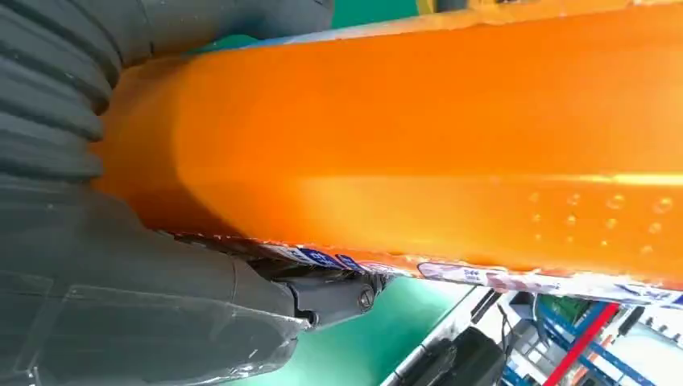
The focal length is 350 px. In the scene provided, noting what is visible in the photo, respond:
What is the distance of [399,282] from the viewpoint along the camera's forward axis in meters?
0.55

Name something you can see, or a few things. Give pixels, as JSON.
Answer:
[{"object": "bottle", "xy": [452, 136]}]

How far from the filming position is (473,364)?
788mm

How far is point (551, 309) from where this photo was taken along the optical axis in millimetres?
2157
